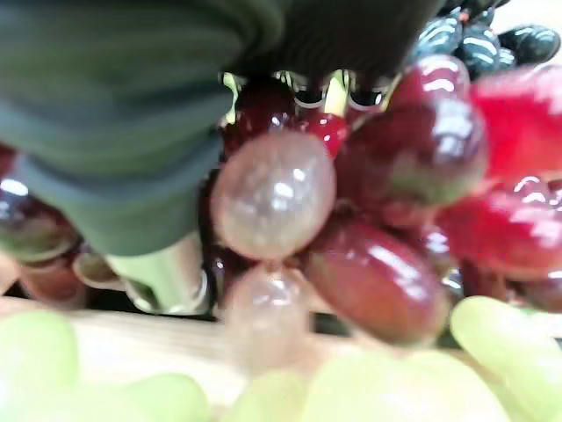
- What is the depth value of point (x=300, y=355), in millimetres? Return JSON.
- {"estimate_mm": 97}
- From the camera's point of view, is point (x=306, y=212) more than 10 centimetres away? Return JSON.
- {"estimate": false}
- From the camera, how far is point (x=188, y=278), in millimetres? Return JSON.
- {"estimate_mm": 79}
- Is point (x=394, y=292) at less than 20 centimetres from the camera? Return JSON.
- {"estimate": true}
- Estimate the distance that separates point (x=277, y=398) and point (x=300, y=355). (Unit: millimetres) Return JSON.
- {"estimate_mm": 23}
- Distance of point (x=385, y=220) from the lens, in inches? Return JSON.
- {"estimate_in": 2.8}
